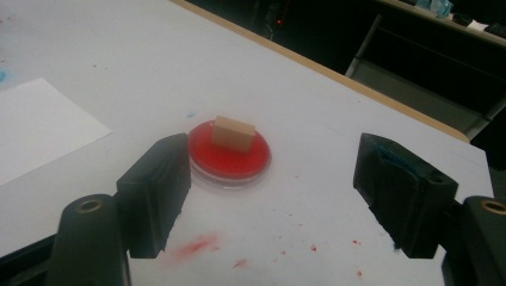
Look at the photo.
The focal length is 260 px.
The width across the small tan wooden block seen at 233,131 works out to 2.4cm.
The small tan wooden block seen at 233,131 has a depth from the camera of 22.0cm.
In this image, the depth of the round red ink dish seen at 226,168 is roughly 21.7cm.
